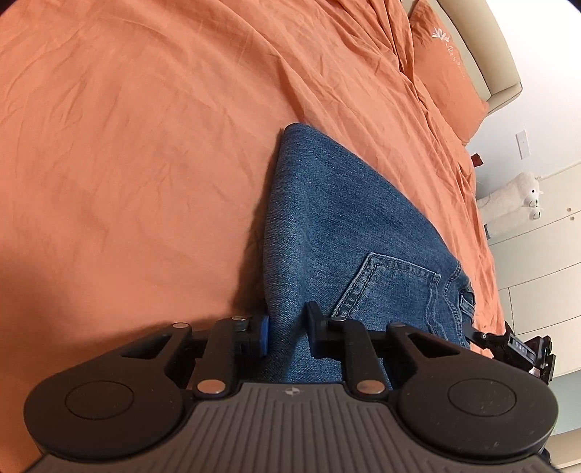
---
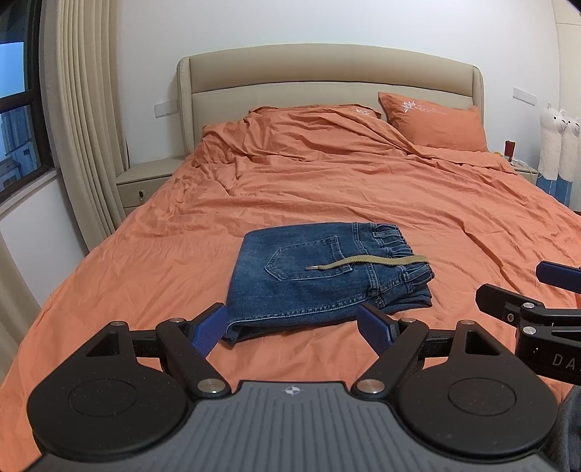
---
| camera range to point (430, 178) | 34 in |
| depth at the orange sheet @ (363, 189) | 31 in |
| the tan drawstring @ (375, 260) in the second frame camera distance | 17 in |
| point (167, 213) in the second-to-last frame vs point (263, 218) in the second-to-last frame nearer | point (167, 213) in the second-to-last frame |
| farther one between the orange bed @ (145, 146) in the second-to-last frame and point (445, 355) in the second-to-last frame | the orange bed @ (145, 146) in the second-to-last frame |
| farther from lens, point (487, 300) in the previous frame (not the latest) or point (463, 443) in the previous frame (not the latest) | point (487, 300) in the previous frame (not the latest) |
